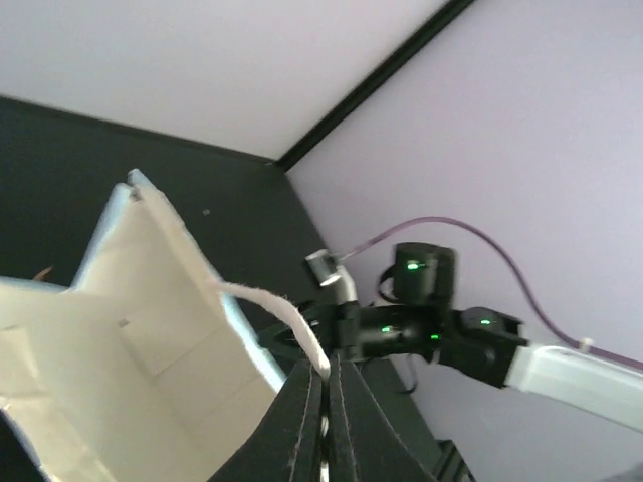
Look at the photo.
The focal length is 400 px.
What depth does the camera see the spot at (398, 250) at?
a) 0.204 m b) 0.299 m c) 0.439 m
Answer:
c
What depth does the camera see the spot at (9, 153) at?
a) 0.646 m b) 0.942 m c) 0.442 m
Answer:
c
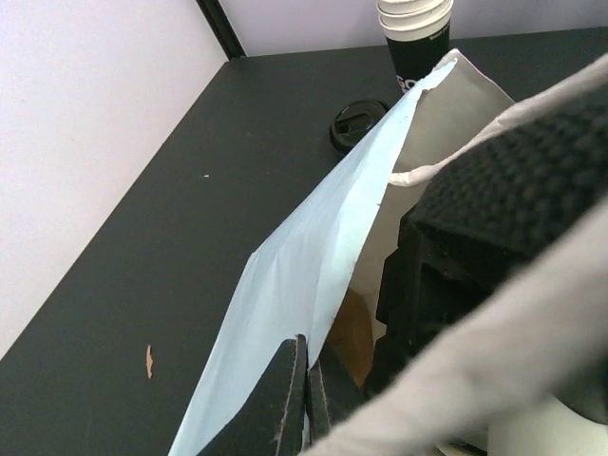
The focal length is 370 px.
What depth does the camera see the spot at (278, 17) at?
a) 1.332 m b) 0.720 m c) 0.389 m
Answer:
b
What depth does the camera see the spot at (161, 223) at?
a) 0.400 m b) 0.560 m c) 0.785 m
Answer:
b
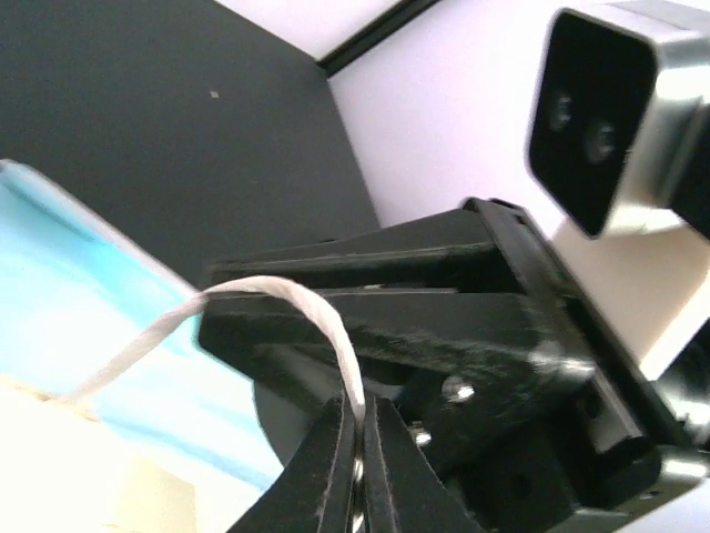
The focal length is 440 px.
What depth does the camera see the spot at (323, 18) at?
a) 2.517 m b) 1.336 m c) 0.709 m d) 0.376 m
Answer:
c
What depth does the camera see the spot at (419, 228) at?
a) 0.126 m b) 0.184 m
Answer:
a
